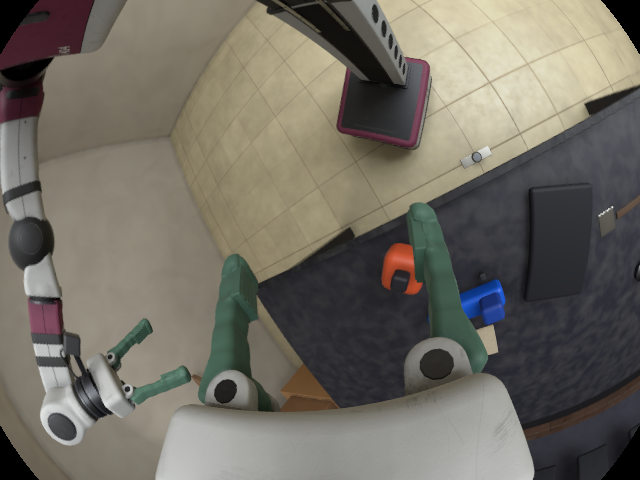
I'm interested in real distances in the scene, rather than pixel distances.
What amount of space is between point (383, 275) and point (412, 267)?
0.221 feet

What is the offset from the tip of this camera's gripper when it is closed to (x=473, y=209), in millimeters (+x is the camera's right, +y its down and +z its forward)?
(309, -67, 242)

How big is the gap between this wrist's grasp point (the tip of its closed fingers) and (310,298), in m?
0.57

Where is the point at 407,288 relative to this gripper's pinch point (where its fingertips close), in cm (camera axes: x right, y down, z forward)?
(17.3, 9.3, 28.3)

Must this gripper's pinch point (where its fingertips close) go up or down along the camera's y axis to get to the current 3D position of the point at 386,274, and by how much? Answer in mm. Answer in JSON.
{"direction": "down", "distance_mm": 65}

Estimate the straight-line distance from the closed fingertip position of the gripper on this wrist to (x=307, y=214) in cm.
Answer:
137.6

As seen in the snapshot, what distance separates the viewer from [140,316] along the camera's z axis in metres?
1.34

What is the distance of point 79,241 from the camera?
1.08 m

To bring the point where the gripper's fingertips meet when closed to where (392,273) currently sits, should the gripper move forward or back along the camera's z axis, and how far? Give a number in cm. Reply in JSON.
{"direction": "forward", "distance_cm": 29.0}

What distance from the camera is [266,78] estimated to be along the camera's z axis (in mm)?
1279

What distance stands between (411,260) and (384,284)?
80 millimetres

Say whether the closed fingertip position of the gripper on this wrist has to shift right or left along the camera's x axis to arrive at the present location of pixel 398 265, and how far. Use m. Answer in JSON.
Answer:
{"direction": "right", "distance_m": 0.149}

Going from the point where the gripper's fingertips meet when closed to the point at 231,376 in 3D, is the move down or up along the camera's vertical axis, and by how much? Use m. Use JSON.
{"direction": "down", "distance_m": 0.041}

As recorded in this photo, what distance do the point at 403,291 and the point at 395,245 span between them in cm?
10.8

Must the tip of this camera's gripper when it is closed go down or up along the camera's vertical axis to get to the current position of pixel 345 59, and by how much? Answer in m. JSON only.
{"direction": "up", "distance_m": 0.623}

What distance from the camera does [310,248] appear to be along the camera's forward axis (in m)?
1.58

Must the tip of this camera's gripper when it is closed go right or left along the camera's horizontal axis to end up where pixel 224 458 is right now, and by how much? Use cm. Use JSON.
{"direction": "left", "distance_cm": 2.4}

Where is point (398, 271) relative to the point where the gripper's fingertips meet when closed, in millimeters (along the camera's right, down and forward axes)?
(147, 55, 271)

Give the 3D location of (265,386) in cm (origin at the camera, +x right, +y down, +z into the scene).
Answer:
(-56.2, 151.0, 190.8)

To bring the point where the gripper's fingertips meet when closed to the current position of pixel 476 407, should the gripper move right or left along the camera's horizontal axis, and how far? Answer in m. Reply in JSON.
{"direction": "right", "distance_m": 0.025}
